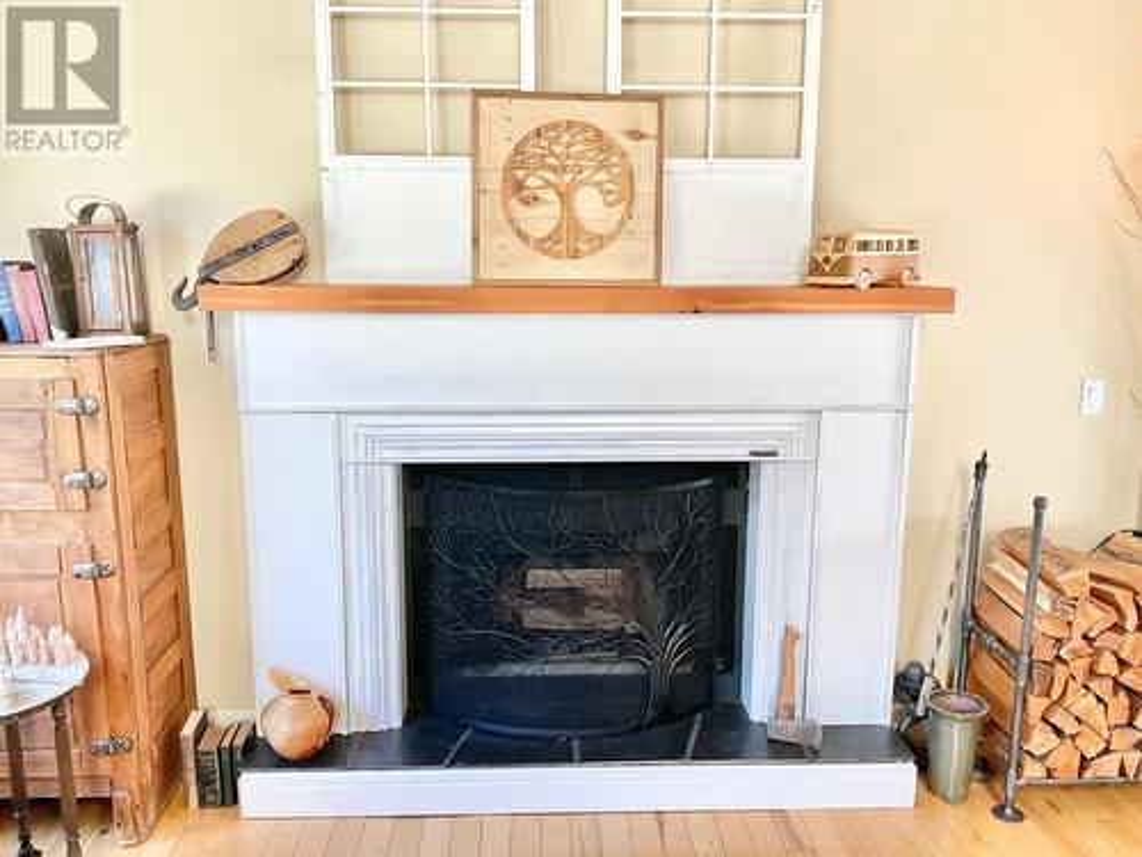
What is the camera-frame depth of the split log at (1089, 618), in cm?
226.2
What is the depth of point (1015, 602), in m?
2.384
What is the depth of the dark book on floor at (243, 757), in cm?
233.8
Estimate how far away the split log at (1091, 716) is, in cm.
233.2
